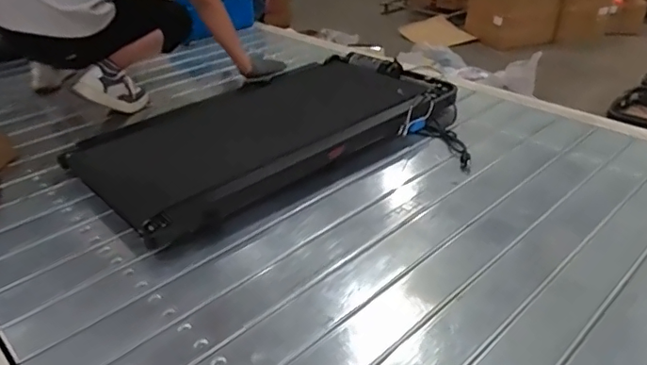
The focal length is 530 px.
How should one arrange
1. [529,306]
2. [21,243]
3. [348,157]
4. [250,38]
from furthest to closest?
[250,38] → [348,157] → [21,243] → [529,306]

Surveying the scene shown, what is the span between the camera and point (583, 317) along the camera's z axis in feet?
3.02

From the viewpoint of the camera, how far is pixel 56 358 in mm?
847

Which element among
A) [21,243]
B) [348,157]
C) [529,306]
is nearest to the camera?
[529,306]

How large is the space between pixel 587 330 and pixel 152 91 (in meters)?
1.55

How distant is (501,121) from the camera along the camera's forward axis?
166.1 cm

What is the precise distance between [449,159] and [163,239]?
2.503ft

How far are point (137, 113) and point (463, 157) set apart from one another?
1076mm

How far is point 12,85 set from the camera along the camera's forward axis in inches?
85.35

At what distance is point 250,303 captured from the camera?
0.96 metres

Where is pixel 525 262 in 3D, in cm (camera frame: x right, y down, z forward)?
(40.4, 16.0, 105.6)

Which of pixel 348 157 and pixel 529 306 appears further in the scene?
pixel 348 157

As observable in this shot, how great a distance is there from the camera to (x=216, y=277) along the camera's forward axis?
1.01 meters

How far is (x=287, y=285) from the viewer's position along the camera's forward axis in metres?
0.99

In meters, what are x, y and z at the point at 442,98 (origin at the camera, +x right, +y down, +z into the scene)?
(0.371, -0.262, 1.656)

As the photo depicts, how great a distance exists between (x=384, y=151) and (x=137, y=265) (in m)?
0.72

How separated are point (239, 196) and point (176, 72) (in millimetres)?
1006

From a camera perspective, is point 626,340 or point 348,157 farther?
point 348,157

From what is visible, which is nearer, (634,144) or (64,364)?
(64,364)

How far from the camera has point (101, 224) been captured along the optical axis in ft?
3.82

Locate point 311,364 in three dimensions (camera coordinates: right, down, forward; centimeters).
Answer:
(-2.0, 29.0, 83.9)

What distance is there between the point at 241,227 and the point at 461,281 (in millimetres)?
477

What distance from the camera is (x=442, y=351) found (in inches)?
33.83
